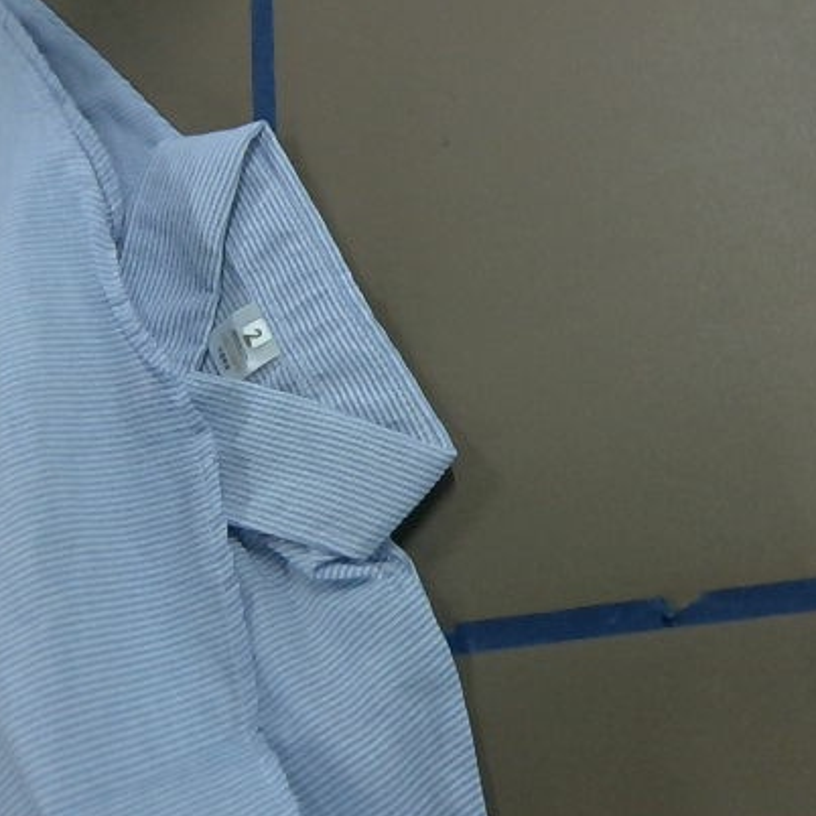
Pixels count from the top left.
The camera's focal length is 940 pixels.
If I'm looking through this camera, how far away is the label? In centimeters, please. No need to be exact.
Around 35 cm.
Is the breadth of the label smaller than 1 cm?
No.
